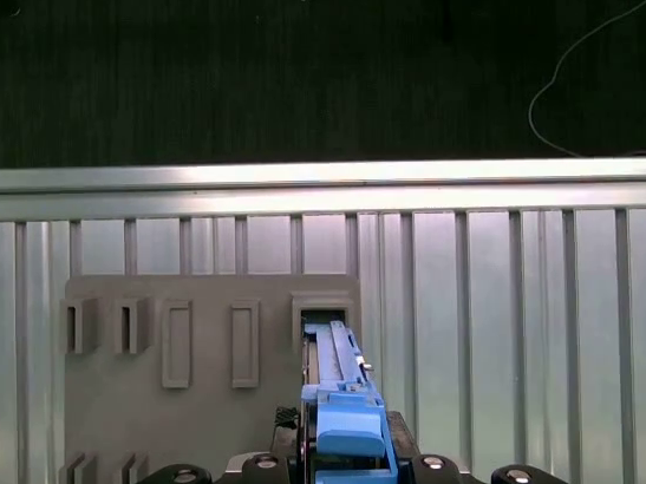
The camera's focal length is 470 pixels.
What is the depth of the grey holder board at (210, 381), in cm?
32.7
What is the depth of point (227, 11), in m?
1.171
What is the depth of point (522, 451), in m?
0.338
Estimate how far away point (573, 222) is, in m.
0.342
